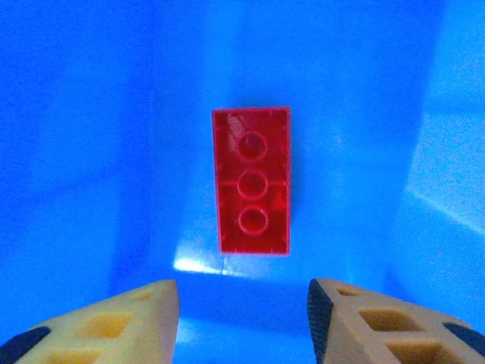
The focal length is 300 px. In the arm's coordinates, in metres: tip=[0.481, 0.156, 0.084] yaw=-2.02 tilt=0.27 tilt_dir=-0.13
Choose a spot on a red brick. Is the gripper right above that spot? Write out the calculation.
Red brick: at (251, 181)
Going straight down, the gripper lands at: (251, 241)
Gap right in the picture ~ 0.001 m
Gap up in the picture ~ 0.028 m
Picture right, in the arm's axes = (cos(yaw), sin(yaw)) = (cos(-2.02), sin(-2.02)) = (-0.434, -0.901)
Picture up, in the arm's axes = (-sin(yaw), cos(yaw)) = (0.901, -0.434)
Move = gap right * picture right + gap up * picture up = 0.001 * (-0.434, -0.901) + 0.028 * (0.901, -0.434) = (0.025, -0.013) m
New position = tip + move = (0.481, 0.156) + (0.025, -0.013) = (0.506, 0.143) m
Distance to move = sqrt(0.025**2 + (-0.013)**2) = 0.028 m
Lined up (within 0.02 m)? 0.028 >= 0.02, so no
